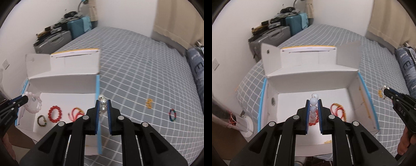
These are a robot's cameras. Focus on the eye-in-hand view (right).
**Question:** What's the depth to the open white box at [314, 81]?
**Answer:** 28.6cm

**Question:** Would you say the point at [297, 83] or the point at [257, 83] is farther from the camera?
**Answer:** the point at [257, 83]

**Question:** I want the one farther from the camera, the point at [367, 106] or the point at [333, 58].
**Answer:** the point at [333, 58]

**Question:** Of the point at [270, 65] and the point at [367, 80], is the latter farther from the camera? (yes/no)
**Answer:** yes

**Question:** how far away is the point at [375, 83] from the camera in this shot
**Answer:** 39.0cm

